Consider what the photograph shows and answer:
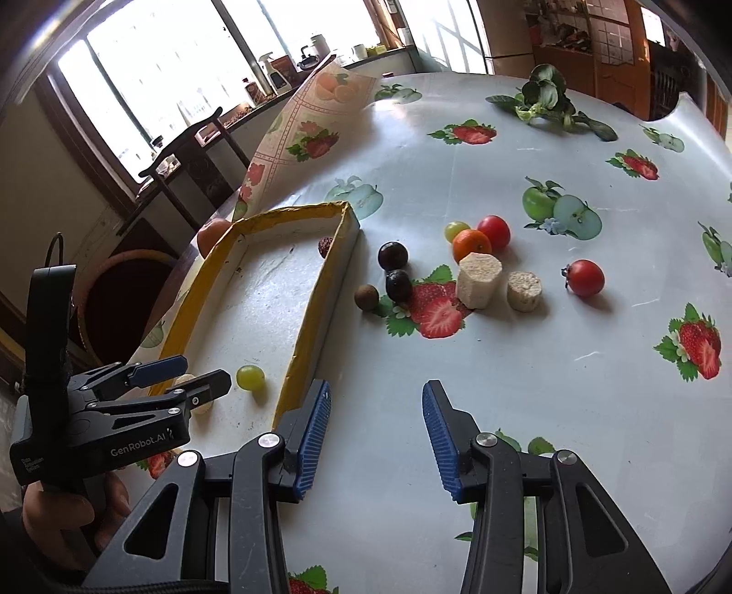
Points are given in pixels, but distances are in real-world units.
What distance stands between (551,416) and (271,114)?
148.2 centimetres

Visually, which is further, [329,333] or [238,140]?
[238,140]

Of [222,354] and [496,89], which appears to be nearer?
[222,354]

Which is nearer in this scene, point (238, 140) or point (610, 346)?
point (610, 346)

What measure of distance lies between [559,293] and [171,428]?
0.28 meters

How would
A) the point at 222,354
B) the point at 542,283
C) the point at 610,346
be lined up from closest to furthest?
the point at 610,346 < the point at 542,283 < the point at 222,354

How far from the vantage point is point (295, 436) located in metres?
0.08

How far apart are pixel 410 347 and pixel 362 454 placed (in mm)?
89

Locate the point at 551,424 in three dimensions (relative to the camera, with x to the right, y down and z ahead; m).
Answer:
(0.116, 0.071, 0.146)

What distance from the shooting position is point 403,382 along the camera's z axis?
20.3cm

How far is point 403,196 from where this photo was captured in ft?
1.02

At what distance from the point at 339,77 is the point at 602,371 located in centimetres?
60.7

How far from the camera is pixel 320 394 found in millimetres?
106

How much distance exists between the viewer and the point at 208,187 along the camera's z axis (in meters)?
1.01

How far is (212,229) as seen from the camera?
358mm

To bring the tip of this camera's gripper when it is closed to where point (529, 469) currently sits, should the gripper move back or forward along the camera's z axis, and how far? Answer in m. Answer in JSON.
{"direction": "back", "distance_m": 0.063}

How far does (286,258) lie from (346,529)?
296mm

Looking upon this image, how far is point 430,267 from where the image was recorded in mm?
256

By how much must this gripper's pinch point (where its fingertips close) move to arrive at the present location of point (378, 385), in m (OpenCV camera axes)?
(0.003, 0.017, 0.080)

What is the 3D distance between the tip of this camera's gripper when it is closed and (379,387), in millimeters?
80

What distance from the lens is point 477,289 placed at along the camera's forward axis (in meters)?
0.20

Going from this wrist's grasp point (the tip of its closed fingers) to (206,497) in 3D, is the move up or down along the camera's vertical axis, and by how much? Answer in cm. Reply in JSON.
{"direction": "down", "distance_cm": 1.8}

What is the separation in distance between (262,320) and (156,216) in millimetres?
1186

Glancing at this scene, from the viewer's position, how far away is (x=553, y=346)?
17.6 centimetres

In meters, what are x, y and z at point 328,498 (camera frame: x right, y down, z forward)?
(-0.032, 0.130, 0.167)

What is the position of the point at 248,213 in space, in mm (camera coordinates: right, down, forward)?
(-214, -175, 427)

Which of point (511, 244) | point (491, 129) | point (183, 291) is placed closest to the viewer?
point (511, 244)
